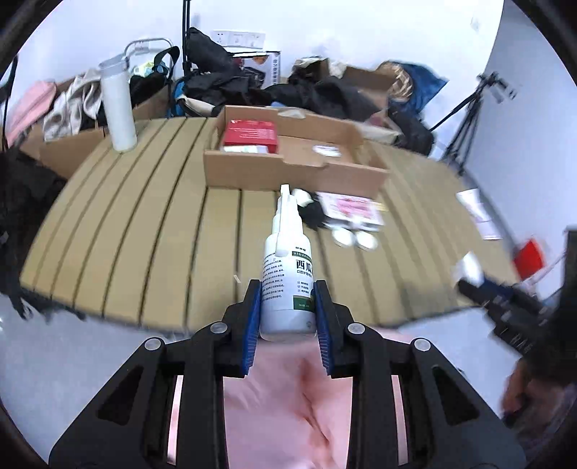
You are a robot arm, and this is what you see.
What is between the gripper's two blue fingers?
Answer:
a white bottle with a label
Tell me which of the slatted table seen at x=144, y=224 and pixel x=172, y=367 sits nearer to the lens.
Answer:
pixel x=172, y=367
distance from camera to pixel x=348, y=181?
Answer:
36.9 centimetres
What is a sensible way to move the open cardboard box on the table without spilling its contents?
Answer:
keep it level and upright
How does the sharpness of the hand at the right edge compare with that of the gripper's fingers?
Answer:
The hand is blurry, while the gripper's fingers look fairly sharp.
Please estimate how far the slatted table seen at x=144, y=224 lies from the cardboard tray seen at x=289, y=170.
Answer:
23.7 centimetres
